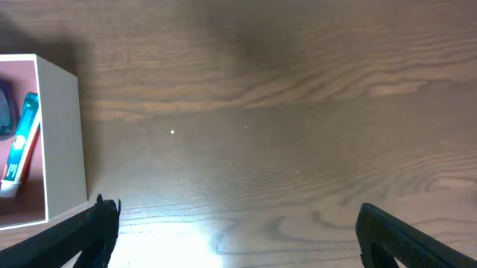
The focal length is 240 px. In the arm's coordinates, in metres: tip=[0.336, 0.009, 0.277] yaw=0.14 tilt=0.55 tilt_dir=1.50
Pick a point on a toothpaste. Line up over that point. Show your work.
Toothpaste: pixel (16, 170)
Spot straight below the gripper: (213, 174)
Gap right in the picture ≈ -0.267 m
Gap up in the picture ≈ 0.007 m
Picture right, in the arm's axes = (cos(yaw), sin(yaw)) = (cos(0.14), sin(0.14)) = (0.990, 0.140)
Picture up, in the arm's axes = (-sin(yaw), cos(yaw)) = (-0.140, 0.990)
Move = gap right * picture right + gap up * picture up = -0.267 * (0.990, 0.140) + 0.007 * (-0.140, 0.990) = (-0.265, -0.030) m
Goal = tip + move = (0.336, 0.009) + (-0.265, -0.030) = (0.071, -0.021) m
Length of the move = sqrt((-0.265)^2 + (-0.030)^2) = 0.267 m
Lined up before the move (within 0.02 m)? 0.267 >= 0.02, so no
